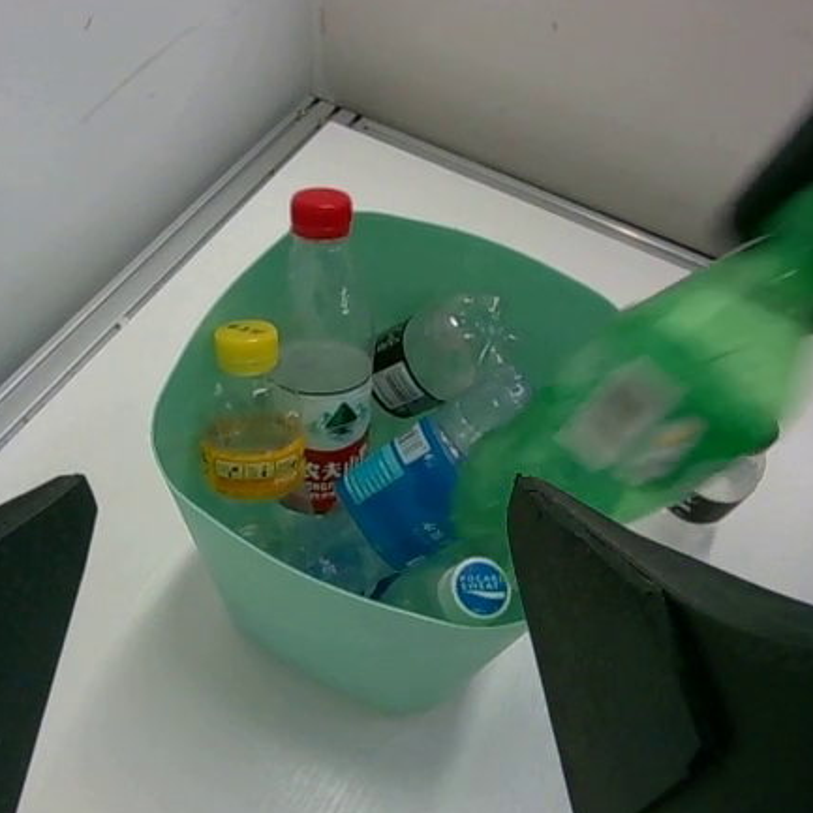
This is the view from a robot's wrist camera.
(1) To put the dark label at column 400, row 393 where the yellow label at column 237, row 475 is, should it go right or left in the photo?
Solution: left
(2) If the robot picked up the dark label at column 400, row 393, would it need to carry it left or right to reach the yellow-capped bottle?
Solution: left
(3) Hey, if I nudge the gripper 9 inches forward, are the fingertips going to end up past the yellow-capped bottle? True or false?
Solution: true
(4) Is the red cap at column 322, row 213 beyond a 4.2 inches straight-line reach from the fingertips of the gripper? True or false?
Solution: true
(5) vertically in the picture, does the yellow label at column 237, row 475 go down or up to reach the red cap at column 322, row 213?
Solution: up
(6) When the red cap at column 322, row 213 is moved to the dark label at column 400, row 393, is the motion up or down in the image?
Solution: down
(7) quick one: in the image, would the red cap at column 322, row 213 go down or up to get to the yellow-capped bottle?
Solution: down
